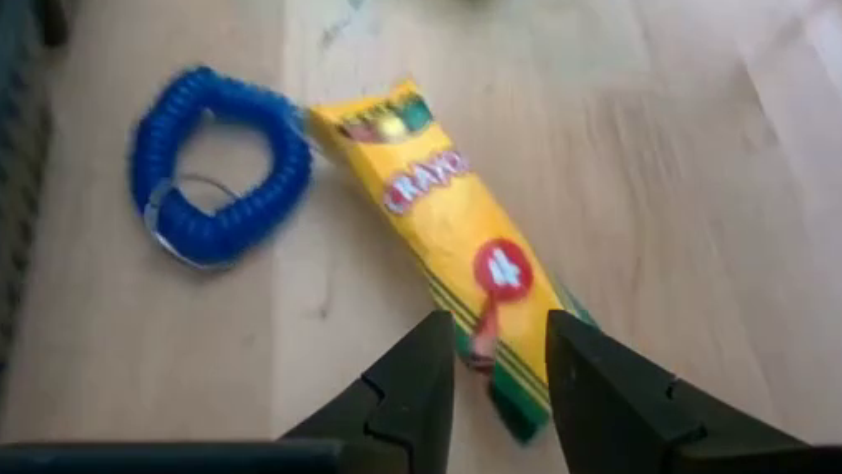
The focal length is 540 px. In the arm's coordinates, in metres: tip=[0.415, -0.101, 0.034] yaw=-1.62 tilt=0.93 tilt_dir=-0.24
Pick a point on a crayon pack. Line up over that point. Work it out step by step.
Crayon pack: pixel (438, 246)
Spot straight below the gripper: (479, 350)
Offset right in the image ≈ -0.011 m
Offset up in the image ≈ 0.022 m
Image right, in the arm's axes = (cos(yaw), sin(yaw)) = (cos(-1.62), sin(-1.62)) = (-0.049, -0.999)
Image up, in the arm's axes = (-sin(yaw), cos(yaw)) = (0.999, -0.049)
Move = offset right × image right + offset up × image up = -0.011 × (-0.049, -0.999) + 0.022 × (0.999, -0.049) = (0.023, 0.010) m
Target = tip + move = (0.415, -0.101) + (0.023, 0.010) = (0.438, -0.091) m
Length of the move = √(0.023² + 0.010²) = 0.025 m
Already lined up (within 0.02 m)? 0.025 ≥ 0.02, so no
